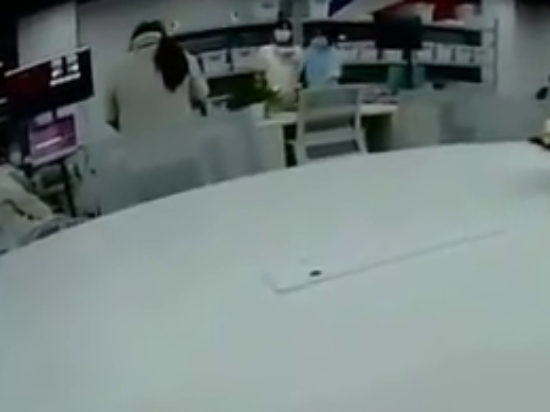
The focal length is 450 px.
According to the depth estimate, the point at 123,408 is 29 cm from the camera.
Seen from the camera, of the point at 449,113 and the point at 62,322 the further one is the point at 449,113.
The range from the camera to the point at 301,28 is 545 cm.
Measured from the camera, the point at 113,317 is 44 cm away.
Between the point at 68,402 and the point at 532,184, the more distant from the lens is the point at 532,184.
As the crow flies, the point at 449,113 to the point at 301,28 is 389 cm.
